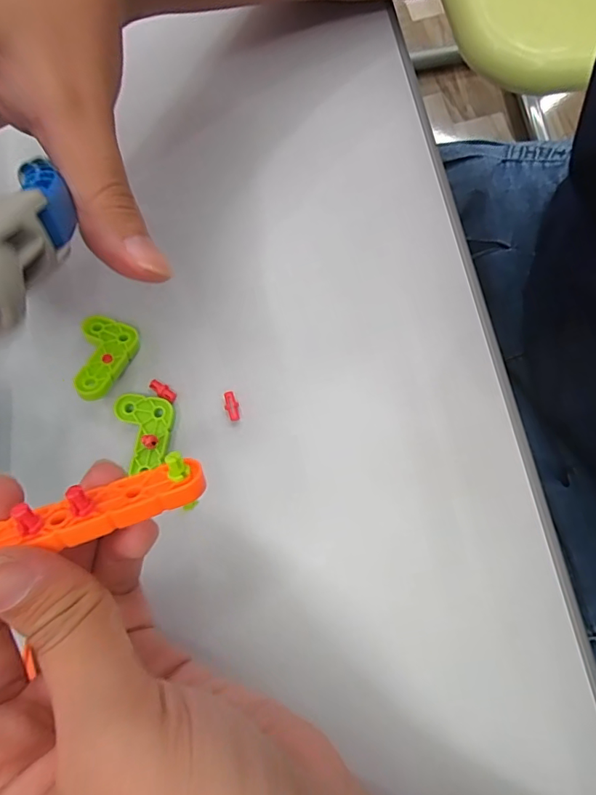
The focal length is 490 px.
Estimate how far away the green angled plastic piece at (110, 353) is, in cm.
20.7
